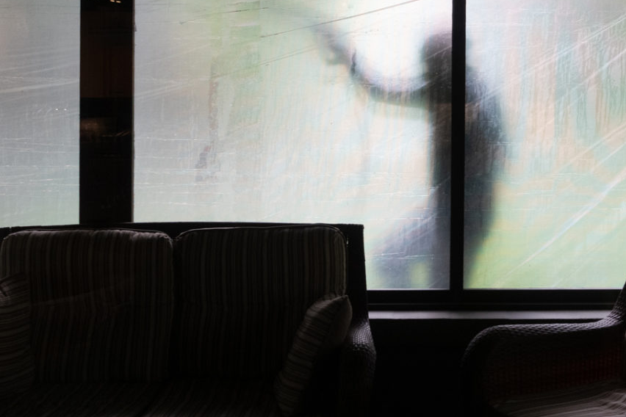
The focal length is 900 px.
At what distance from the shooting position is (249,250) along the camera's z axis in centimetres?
293

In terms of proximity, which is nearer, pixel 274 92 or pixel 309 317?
pixel 309 317

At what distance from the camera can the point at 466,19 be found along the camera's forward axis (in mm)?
3306

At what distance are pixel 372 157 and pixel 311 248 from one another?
1.92 ft

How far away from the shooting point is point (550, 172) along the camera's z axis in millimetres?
3316

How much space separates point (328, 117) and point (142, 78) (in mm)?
695

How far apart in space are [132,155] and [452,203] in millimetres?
1194

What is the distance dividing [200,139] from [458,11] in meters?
1.05

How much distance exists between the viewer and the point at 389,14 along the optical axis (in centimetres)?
331

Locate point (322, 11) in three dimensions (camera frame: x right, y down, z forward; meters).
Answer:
(0.04, -0.72, 3.32)

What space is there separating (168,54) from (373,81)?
757 millimetres

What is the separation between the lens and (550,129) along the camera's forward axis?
3.31 meters

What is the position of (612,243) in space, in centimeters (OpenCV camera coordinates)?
(112, 13, 332)

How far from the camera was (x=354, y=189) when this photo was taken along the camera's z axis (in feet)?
11.0

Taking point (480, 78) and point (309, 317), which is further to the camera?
point (480, 78)

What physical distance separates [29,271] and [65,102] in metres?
0.72

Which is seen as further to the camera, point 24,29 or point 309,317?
point 24,29

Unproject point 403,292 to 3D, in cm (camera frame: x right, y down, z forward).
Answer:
(34, 32, 336)

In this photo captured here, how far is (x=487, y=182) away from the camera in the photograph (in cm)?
333

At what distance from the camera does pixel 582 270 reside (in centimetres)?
333

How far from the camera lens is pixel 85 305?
2.91 m
